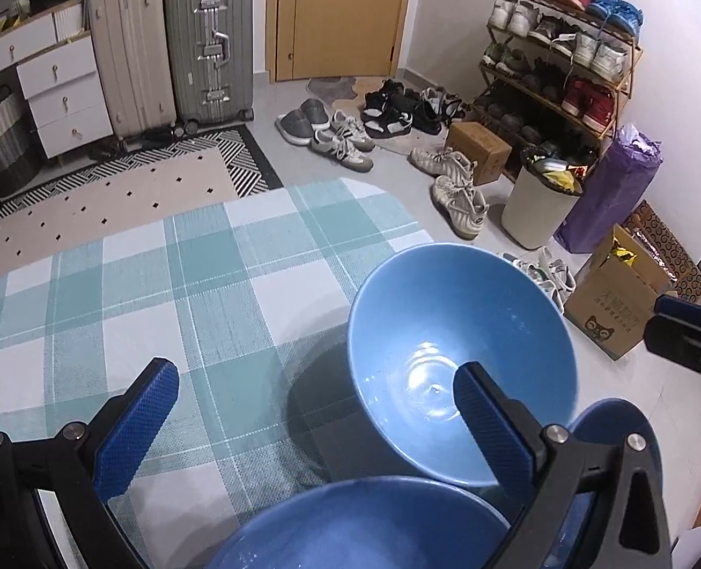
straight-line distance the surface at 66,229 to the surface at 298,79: 161 cm
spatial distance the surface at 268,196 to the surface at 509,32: 135 cm
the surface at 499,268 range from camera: 23 cm
